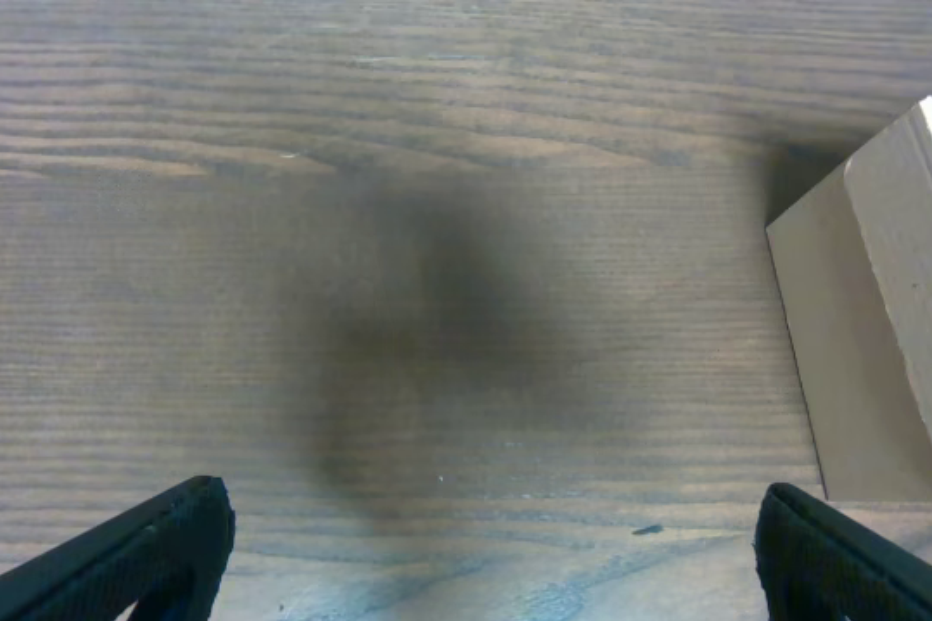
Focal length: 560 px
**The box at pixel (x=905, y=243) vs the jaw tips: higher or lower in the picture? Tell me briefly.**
In the picture, the box at pixel (x=905, y=243) appears higher than the jaw tips.

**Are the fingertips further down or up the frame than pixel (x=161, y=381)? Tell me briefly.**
In the frame, the fingertips appear further down.

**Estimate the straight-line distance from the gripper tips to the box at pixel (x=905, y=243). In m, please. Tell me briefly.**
About 0.190 metres straight-line.

